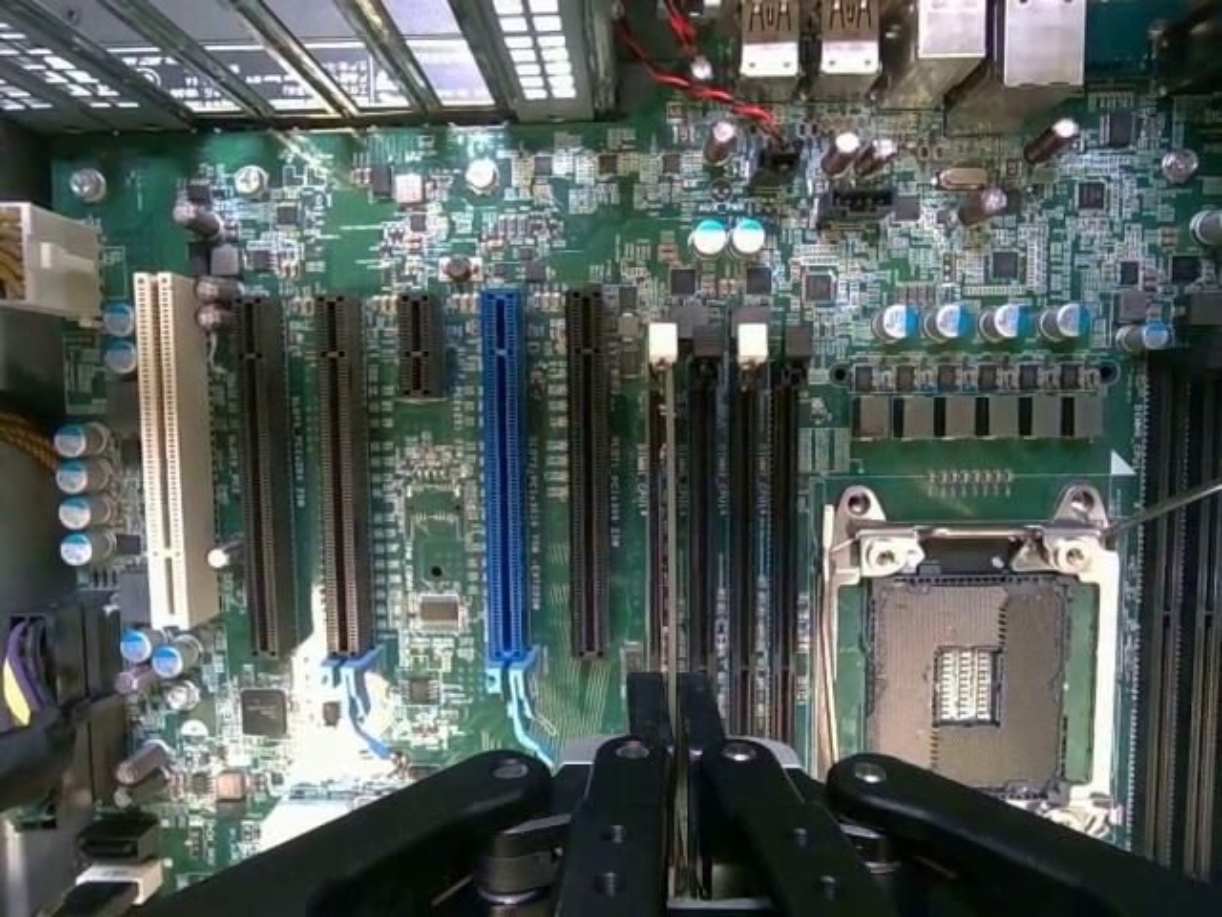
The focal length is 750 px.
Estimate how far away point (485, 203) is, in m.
0.187
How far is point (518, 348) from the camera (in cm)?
18.3
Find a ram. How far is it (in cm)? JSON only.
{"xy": [669, 537], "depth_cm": 18.4}
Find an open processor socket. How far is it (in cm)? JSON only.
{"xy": [970, 669], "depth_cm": 19.0}
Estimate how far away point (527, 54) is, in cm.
14.9
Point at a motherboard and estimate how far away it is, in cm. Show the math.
Position in the image: (459, 211)
Edges: (88, 504), (1143, 457)
Size in the image = √((1143 − 88)² + (504 − 457)²) = 1056 px
True size ≈ 26.7 cm
Depth = focal length × true size / size in the image = 750 × 26.7 / 1056 = 19.0 cm
